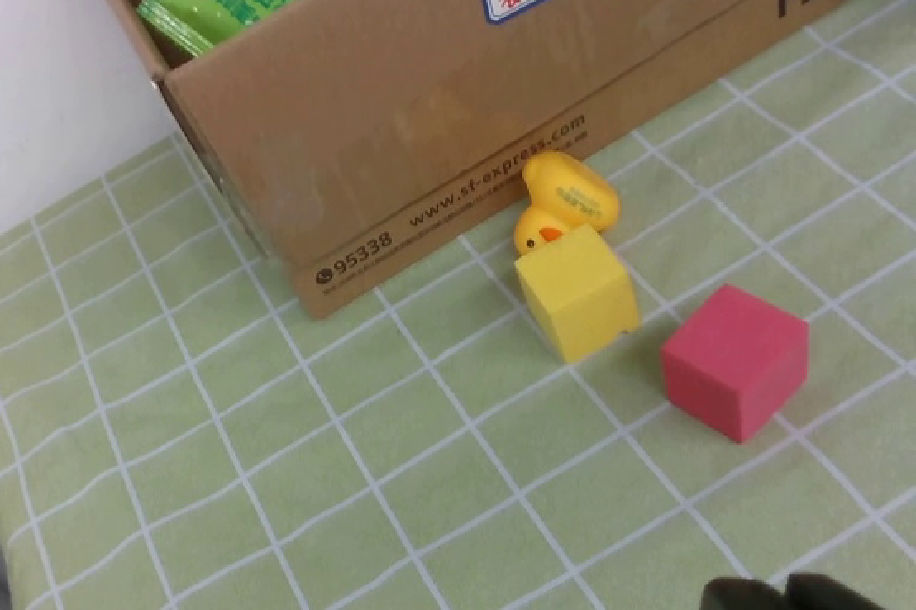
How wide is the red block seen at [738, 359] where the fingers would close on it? approximately 5 cm
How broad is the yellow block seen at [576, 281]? approximately 4 cm
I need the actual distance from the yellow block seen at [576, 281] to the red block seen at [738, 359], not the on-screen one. approximately 8 cm
